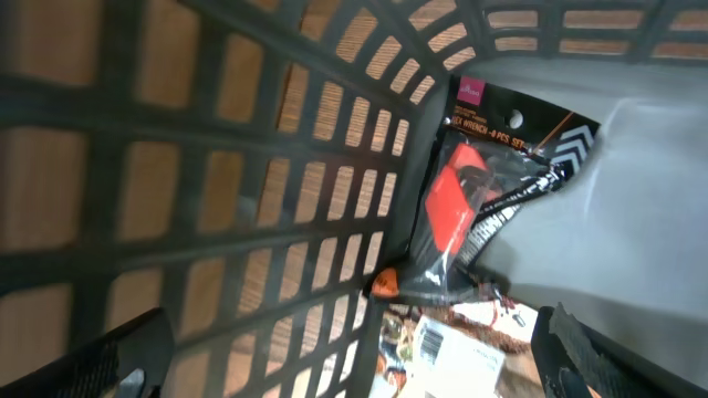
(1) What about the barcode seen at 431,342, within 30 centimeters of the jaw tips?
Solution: Yes.
